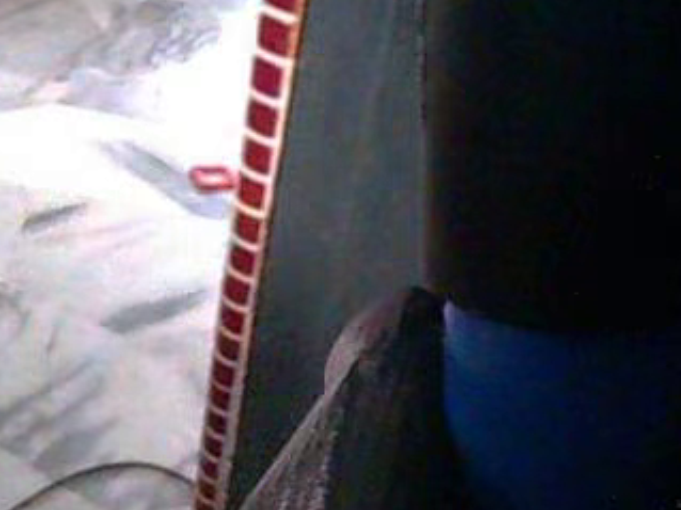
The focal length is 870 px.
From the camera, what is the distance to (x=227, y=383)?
18.56 inches

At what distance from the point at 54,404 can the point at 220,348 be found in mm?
714

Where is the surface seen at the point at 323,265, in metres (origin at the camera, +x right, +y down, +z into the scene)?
(-0.007, 0.005, 0.409)

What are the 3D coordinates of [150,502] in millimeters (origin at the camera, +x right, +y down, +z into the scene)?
(-210, 279, 1005)

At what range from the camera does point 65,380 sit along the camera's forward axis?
114.0cm

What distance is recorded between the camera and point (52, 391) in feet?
3.681

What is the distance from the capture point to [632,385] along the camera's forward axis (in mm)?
59

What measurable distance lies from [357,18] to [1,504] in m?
0.818

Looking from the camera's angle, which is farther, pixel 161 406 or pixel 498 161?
pixel 161 406

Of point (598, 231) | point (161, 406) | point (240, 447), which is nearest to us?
point (598, 231)

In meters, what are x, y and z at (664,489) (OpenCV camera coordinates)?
(0.025, 0.018, 0.064)

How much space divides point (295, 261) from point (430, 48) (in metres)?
0.352

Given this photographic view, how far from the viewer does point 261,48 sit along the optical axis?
363 millimetres

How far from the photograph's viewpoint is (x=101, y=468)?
103.5 centimetres

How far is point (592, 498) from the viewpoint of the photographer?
63 millimetres

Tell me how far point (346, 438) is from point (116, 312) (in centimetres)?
123.8

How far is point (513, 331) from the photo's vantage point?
59 mm

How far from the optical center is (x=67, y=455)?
104.6 cm

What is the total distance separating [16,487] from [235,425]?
0.613 metres

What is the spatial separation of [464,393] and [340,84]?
304 mm

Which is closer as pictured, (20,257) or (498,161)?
(498,161)

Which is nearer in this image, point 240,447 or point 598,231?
point 598,231

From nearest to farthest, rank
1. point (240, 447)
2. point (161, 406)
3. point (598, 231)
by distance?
1. point (598, 231)
2. point (240, 447)
3. point (161, 406)
